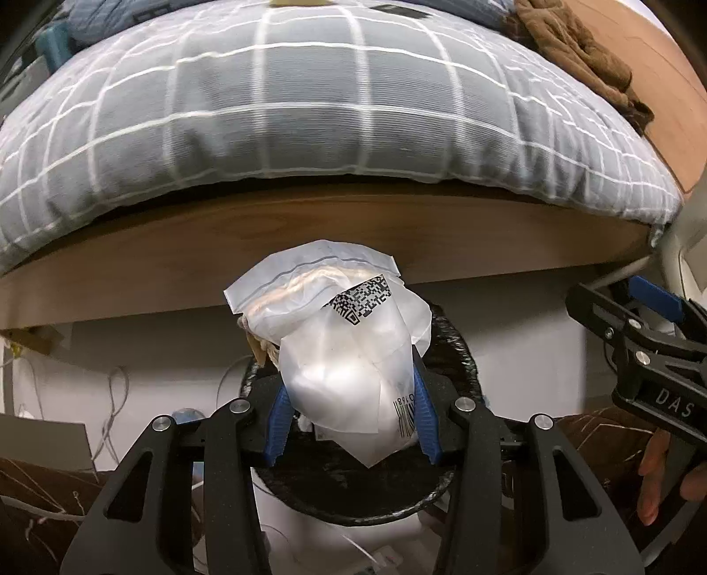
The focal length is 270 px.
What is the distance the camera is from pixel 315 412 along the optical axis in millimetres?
91

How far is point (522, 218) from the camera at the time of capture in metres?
0.228

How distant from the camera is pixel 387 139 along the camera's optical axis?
0.378 feet

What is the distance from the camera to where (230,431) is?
2.44 inches

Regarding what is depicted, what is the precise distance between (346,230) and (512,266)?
282 millimetres

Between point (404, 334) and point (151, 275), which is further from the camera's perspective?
point (151, 275)

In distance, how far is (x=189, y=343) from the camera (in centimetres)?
50.3

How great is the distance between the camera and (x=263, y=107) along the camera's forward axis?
9.6cm

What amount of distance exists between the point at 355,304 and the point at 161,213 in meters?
0.149

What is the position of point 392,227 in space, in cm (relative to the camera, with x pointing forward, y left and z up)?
(21.5, -3.4, 5.2)

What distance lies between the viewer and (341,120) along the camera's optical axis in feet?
0.349

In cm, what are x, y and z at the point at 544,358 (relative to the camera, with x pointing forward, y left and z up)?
(60.1, -53.9, -19.0)

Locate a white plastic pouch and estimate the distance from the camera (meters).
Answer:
(345, 349), 0.098 meters

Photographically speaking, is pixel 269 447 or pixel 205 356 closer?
pixel 269 447

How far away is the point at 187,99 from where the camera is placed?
8.5 centimetres

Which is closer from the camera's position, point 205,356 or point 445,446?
point 445,446

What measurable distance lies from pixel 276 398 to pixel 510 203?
9.11 inches

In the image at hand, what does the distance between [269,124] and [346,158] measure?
4.1 centimetres
